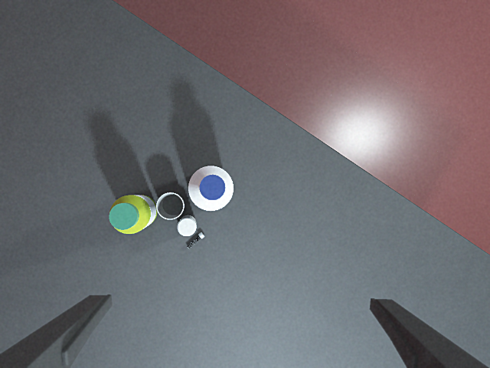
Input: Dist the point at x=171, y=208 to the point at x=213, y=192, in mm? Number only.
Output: 131
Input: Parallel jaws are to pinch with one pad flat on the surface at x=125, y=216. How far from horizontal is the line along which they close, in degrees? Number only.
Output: 90
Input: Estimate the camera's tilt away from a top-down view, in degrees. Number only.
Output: 10
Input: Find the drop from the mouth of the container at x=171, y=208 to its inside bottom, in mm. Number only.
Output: 51
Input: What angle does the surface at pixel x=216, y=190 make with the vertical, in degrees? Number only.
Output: 90
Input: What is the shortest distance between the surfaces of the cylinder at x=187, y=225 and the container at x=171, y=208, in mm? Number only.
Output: 5
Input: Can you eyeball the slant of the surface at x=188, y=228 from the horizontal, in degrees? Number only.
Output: 0
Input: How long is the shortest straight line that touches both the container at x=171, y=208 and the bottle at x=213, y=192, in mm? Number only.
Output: 11
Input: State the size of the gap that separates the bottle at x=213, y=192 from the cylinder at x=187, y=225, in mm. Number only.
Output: 19
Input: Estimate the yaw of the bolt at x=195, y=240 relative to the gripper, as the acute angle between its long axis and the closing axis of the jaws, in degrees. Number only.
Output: 42
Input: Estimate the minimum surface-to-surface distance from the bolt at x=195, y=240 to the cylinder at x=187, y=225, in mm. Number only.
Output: 10
